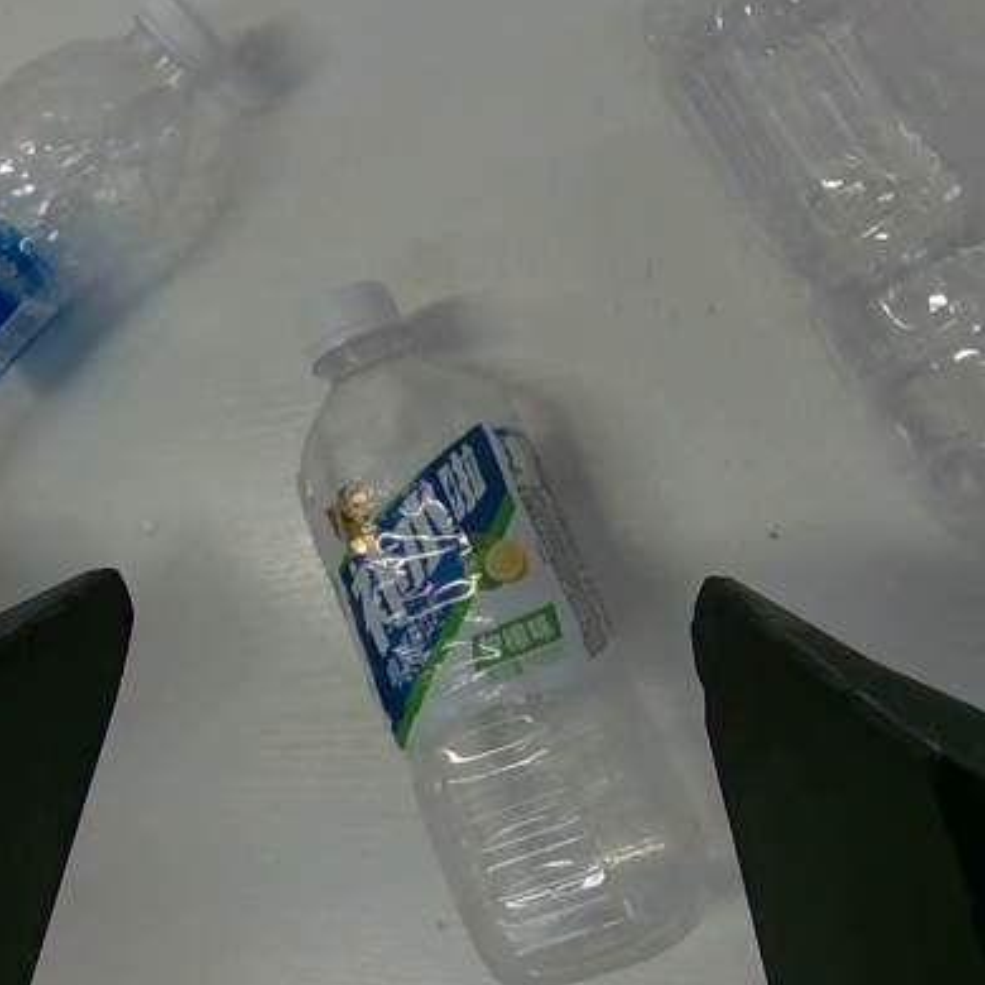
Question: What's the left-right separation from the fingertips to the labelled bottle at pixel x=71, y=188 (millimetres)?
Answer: 115 millimetres to the left.

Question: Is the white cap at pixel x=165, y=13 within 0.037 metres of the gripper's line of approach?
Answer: No.

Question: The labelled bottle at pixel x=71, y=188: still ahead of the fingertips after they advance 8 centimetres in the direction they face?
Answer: Yes.

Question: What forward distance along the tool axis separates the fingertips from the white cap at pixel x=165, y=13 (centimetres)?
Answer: Around 22.6 centimetres.

